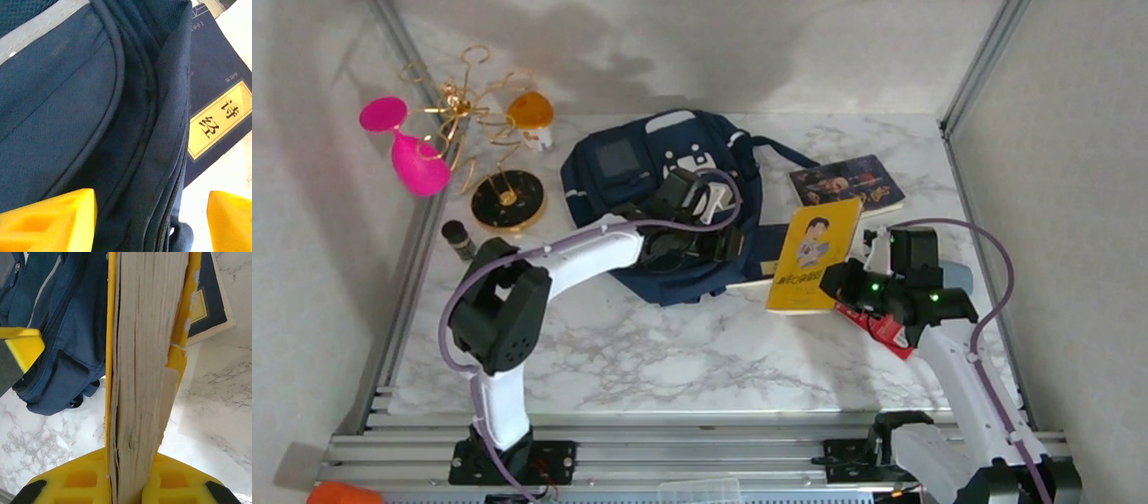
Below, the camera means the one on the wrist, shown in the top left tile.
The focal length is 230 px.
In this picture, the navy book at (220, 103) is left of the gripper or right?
Right.
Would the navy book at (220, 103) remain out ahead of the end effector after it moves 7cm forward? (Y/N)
Y.
